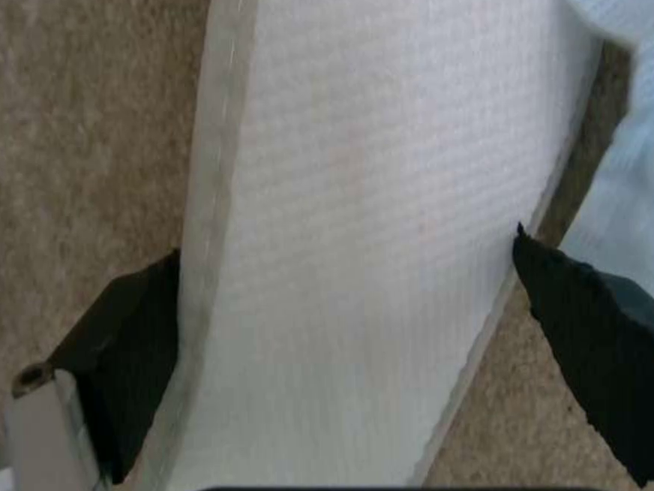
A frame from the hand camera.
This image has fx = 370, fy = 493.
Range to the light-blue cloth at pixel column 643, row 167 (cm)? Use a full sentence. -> The light-blue cloth at pixel column 643, row 167 lies at roughly 11.0 centimeters from the camera.
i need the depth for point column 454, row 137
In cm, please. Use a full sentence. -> The depth of point column 454, row 137 is 11.4 centimeters.
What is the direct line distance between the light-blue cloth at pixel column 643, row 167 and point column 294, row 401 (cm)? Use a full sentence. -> The vector from the light-blue cloth at pixel column 643, row 167 to point column 294, row 401 has a length of 12.3 centimeters.
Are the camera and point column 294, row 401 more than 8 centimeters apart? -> Yep.
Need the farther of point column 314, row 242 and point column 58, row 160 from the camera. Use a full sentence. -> Between point column 314, row 242 and point column 58, row 160, the more distant from the lens is point column 58, row 160.
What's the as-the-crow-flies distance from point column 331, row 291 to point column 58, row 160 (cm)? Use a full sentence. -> The distance from point column 331, row 291 to point column 58, row 160 is 11.0 centimeters.
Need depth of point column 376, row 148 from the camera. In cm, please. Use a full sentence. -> The distance between the camera and point column 376, row 148 comes out to 11.0 centimeters.
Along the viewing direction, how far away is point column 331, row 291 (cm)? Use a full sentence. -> The scene depth at point column 331, row 291 is 11.9 centimeters.
